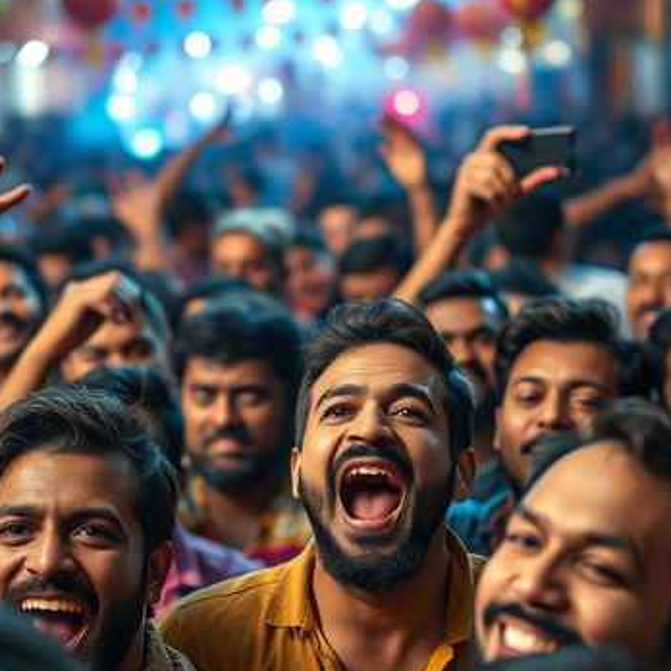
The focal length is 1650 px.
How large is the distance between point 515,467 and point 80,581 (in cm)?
159

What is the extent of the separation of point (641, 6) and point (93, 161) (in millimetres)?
7714

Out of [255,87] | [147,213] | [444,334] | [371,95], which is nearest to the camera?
[444,334]

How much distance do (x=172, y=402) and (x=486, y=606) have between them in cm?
233

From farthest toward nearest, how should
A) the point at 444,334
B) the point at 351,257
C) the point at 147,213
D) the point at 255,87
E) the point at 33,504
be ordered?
the point at 255,87, the point at 147,213, the point at 351,257, the point at 444,334, the point at 33,504

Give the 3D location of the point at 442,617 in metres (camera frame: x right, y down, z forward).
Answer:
(0.22, 0.57, 3.32)

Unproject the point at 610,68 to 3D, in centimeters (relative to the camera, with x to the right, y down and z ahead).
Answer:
(452, -439, 2722)

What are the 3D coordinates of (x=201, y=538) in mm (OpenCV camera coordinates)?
(-363, 551, 4447)

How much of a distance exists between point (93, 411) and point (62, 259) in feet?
15.9

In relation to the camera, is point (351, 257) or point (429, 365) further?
point (351, 257)

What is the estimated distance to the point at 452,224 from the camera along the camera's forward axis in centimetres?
498

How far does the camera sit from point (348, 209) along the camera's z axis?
32.2ft

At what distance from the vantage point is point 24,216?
14.8m

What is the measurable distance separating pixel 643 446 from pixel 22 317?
378cm

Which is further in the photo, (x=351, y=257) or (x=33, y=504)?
(x=351, y=257)

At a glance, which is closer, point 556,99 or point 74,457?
point 74,457

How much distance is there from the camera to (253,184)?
12489 mm

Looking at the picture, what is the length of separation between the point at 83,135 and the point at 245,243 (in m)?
17.6

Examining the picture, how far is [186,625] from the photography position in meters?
3.26

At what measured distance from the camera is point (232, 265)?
23.9 ft

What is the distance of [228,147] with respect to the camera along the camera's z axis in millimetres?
19893

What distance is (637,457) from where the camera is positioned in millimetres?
2286

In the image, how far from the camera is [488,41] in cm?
1988
